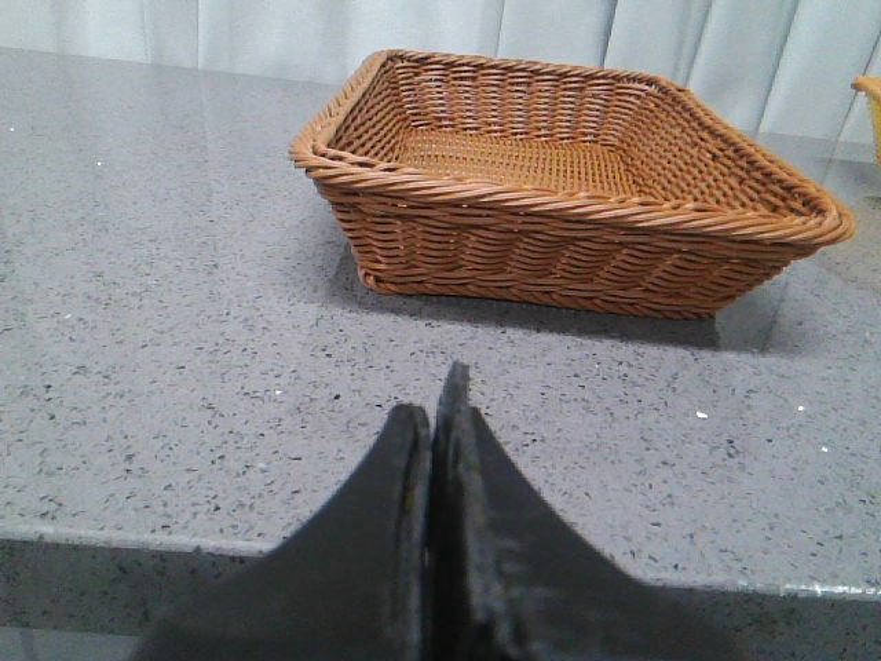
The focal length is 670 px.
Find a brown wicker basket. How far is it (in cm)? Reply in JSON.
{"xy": [565, 208], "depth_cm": 26.2}
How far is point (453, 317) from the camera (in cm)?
30.5
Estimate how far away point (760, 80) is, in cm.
75.1
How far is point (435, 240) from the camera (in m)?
0.286
